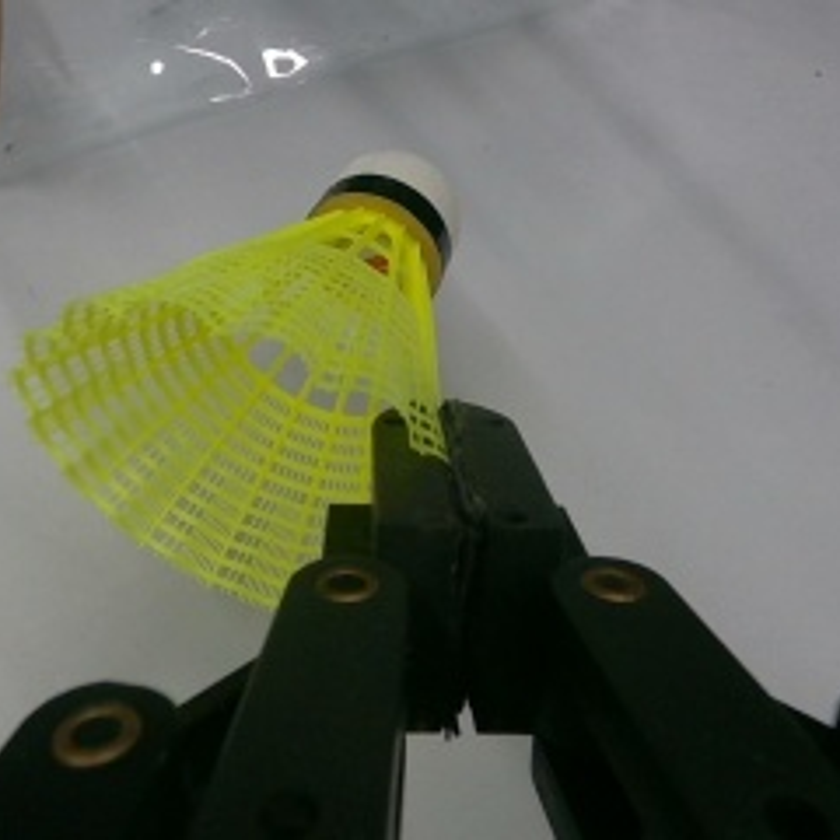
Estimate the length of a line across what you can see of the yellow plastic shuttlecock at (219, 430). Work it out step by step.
True span ≈ 5.0 cm
Edge pixels: (89, 497), (432, 322)
Span in pixels = √((432 − 89)² + (497 − 322)²) = 385 px
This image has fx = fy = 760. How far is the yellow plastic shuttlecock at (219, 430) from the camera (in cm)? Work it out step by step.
Depth = focal length × true span ÷ span in pixels = 760 × 5.0 ÷ 385 = 9.9 cm
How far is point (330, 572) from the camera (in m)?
0.07
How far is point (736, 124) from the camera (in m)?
0.23
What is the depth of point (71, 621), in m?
0.14
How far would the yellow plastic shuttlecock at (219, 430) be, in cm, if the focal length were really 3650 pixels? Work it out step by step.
Depth = focal length × true span ÷ span in pixels = 3650 × 5.0 ÷ 385 = 47.4 cm
